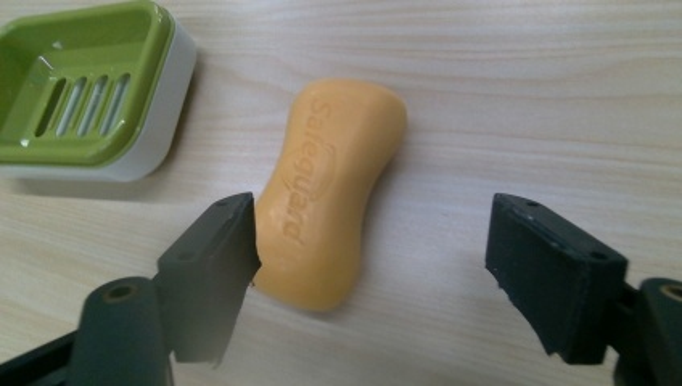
Q: If the orange soap bar were picked up and set down at the green soap dish at pixel (98, 61), which way would it have moved across the image: left or right?
A: left
Q: Is the orange soap bar wider than 5 centimetres in width? Answer yes or no.
A: no
Q: In the frame, which way do you look from the orange soap bar to find the green soap dish at pixel (98, 61): down or up?
A: up
